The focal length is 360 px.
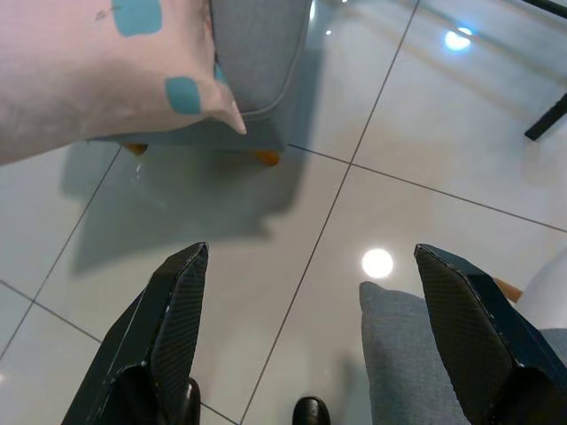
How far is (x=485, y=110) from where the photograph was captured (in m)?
0.803

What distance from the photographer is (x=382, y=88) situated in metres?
0.864

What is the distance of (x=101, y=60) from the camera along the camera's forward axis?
1.213 feet

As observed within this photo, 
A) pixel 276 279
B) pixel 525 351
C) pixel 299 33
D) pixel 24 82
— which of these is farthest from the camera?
pixel 276 279

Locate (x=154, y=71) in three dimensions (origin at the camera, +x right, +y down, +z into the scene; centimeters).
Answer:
(-13.4, -14.2, 37.2)

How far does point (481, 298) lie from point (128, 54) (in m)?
0.397

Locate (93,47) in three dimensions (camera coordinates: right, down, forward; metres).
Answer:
(-0.196, -0.165, 0.369)

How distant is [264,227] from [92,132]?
1.469ft

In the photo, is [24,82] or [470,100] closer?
[24,82]

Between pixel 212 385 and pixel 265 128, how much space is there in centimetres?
53.6

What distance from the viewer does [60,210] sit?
0.960 m

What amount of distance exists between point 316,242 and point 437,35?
1.934ft

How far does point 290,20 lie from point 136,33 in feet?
0.744

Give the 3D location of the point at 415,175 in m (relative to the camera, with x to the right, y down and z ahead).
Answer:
(0.291, -0.068, 0.780)

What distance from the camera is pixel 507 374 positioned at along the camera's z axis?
0.224 ft

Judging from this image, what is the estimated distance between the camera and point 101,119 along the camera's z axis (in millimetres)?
406

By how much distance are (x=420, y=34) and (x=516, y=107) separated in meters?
0.288

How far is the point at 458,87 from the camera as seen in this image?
0.828 metres

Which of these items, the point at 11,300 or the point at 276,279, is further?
the point at 11,300

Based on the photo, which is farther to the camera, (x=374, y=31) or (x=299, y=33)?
(x=374, y=31)

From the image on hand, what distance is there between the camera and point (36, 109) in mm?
383

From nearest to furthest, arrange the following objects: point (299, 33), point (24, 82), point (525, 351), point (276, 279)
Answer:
point (525, 351) → point (24, 82) → point (299, 33) → point (276, 279)

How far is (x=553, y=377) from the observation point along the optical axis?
63 millimetres
